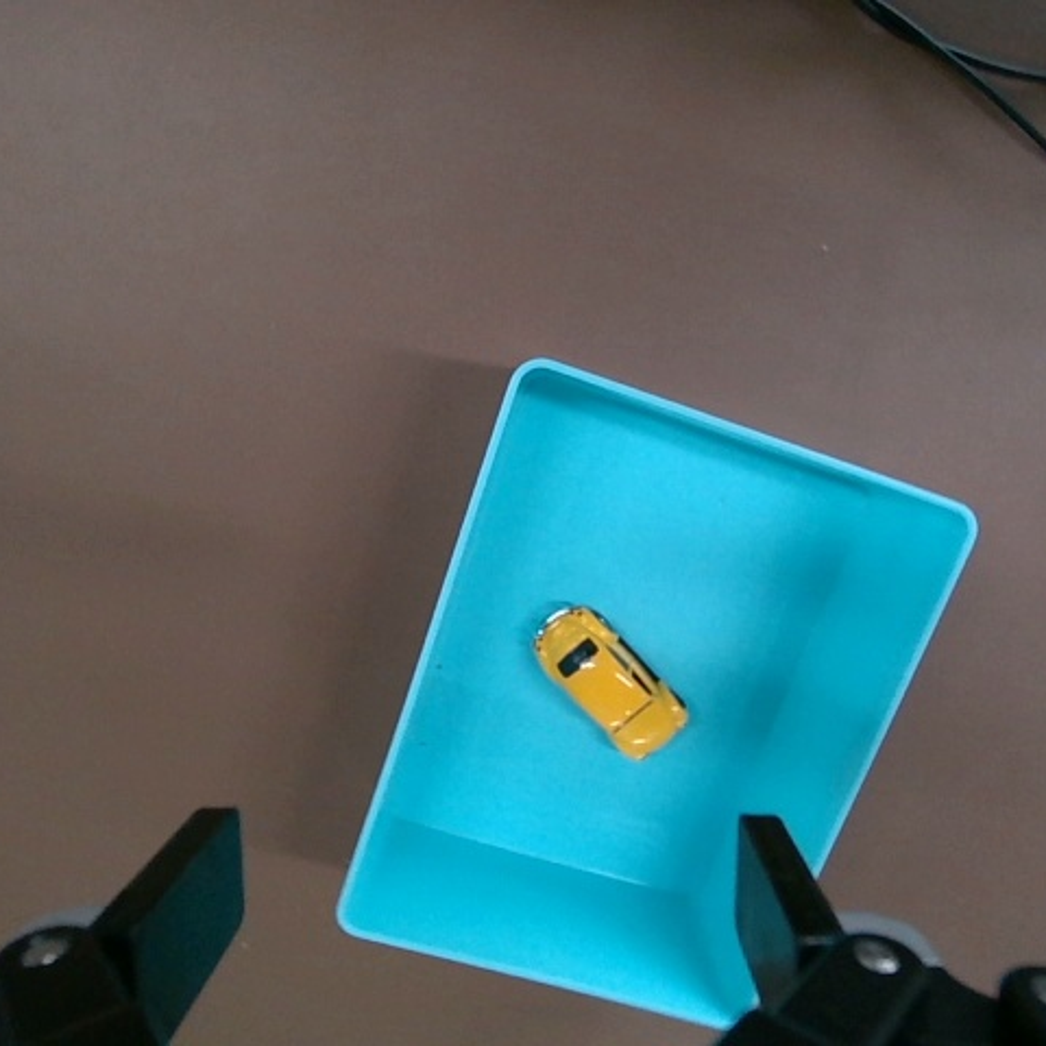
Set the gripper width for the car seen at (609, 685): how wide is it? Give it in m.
0.044 m or so.

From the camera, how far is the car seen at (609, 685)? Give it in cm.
Close to 49.4 cm.

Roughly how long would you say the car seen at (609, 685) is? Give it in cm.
10.3 cm end to end.

